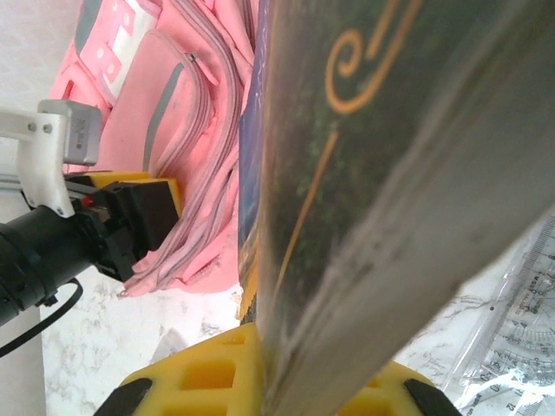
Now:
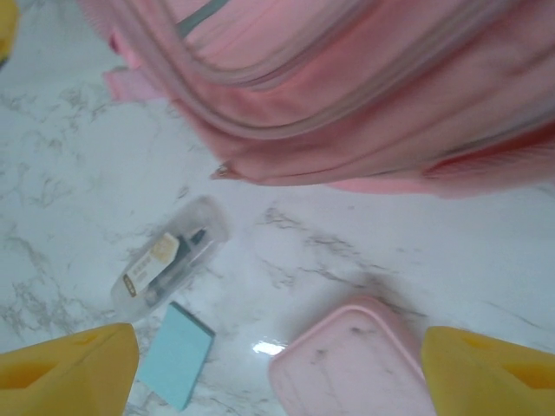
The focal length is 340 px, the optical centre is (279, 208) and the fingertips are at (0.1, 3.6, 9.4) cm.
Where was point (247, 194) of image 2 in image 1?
[189, 319]
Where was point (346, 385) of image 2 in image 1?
out of view
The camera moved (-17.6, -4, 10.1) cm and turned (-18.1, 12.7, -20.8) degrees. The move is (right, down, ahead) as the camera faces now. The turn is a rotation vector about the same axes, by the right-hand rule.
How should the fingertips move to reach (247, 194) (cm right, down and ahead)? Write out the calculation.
In image 1: (189, 319)
Lens distortion: small
Without the rotation = (189, 319) rotated by (18.1, -12.7, 20.8) degrees = (91, 160)
Parallax in x = 91 − 247 = -156 px
Pixels from centre = 91 − 279 = -188 px
Depth = (focal length × move right − pixels from centre × move ahead) / parallax = (340 × (-17.6) − (-188) × 10.1) / (-156) = (-5984 − (-1898.8)) / (-156) = -4085.2 / (-156) = 26.2 cm
Right of the camera = (x − centre x) × depth / focal length = (247 − 279) × 26.2 / 340 = -2.5 cm
Down from the camera = (y − centre y) × depth / focal length = (194 − 208) × 26.2 / 340 = -1.1 cm
Offset = (right, down, depth) − fingertips = (-2.5, -1.1, 26.2) − (0.1, 3.6, 9.4) = (-2.6, -4.7, 16.8) cm
Is that point where the fingertips would close? no
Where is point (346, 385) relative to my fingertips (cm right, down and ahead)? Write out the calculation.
In image 1: out of view, so can't triangulate
Depth by eye ≈ 19.4 cm
Right of the camera = (x − centre x) × depth / focal length = (346 − 279) × 19.4 / 340 = 3.8 cm
Down from the camera = (y − centre y) × depth / focal length = (385 − 208) × 19.4 / 340 = 10.1 cm
Offset = (right, down, depth) − fingertips = (3.8, 10.1, 19.4) − (0.1, 3.6, 9.4) = (3.7, 6.5, 10.0) cm
Is that point where the fingertips would close? no
